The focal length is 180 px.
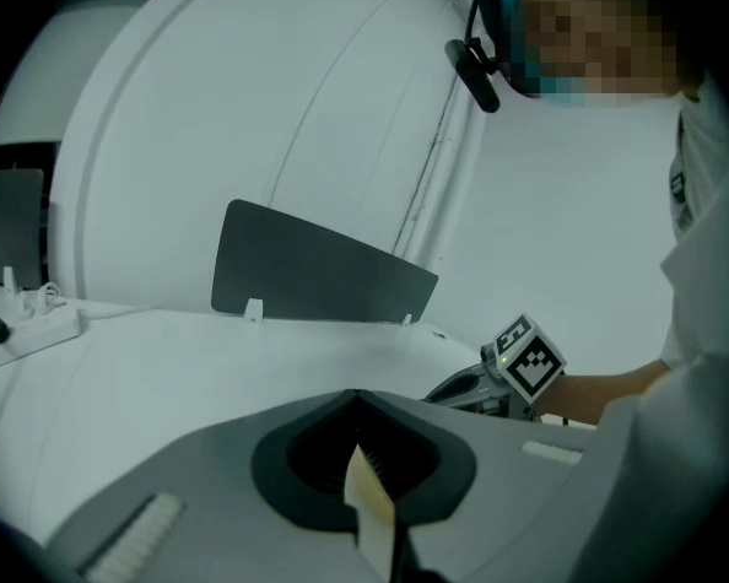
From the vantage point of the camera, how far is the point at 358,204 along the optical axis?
576mm

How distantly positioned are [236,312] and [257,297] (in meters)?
0.057

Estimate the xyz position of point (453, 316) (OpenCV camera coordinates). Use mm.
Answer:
(461, 125, 907)

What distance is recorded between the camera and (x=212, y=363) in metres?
0.224

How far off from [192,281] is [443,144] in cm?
96.0

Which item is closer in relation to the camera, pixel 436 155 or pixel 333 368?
pixel 333 368

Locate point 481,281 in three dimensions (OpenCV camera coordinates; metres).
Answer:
(0.575, -0.051, 0.831)

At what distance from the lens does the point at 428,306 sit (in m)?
0.993

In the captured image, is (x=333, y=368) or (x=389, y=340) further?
(x=389, y=340)

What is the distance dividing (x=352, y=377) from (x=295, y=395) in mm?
128

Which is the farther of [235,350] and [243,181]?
[243,181]

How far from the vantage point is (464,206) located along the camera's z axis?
885 mm

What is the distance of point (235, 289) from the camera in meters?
0.331

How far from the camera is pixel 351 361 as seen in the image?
1.293 ft

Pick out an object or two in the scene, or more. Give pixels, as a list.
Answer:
- pale cream strip (368, 502)

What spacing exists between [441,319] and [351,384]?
29.89 inches

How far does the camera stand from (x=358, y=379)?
1.122 feet

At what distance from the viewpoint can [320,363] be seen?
0.345 m
